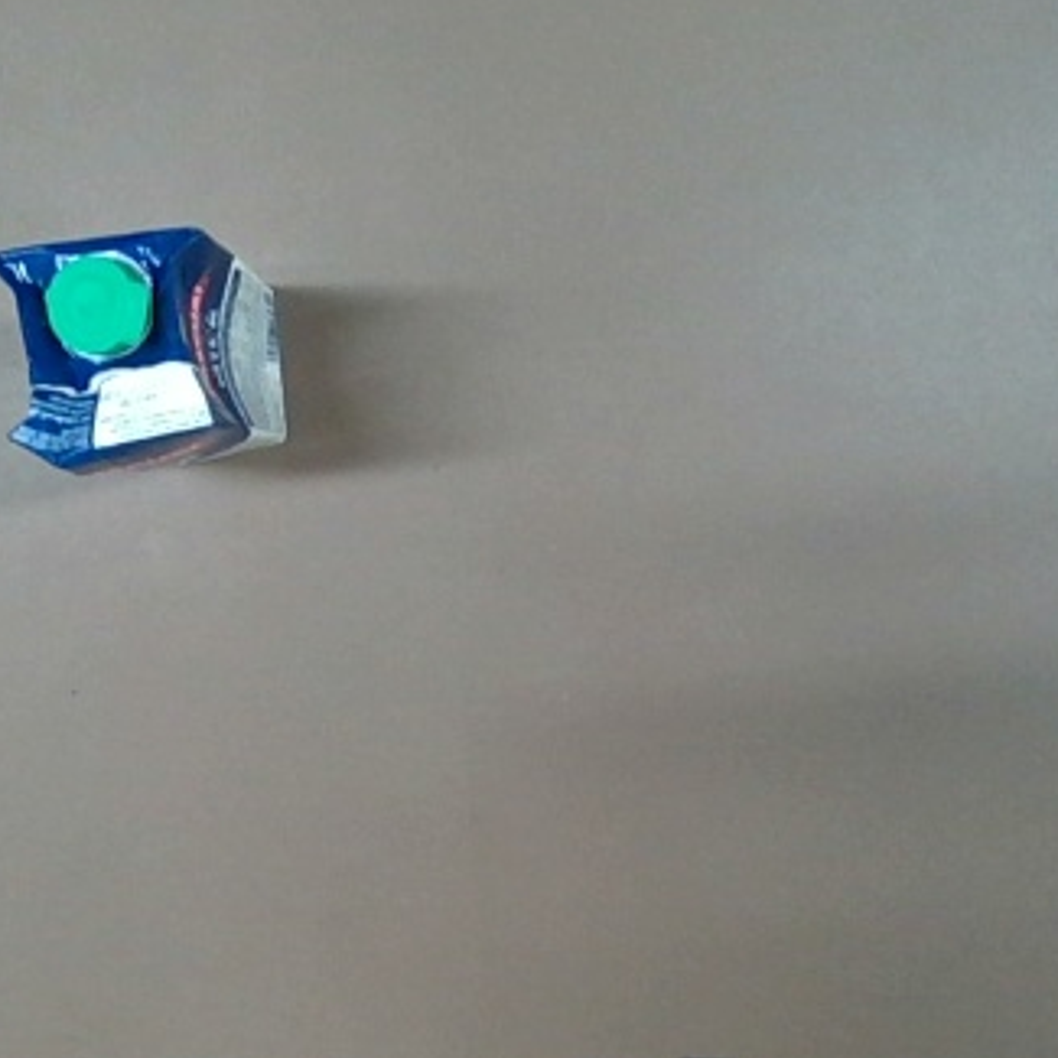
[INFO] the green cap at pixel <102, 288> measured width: 3 centimetres
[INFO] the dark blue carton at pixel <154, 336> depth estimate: 40 centimetres
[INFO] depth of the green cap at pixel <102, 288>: 39 centimetres
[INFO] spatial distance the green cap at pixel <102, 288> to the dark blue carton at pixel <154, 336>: 2 centimetres
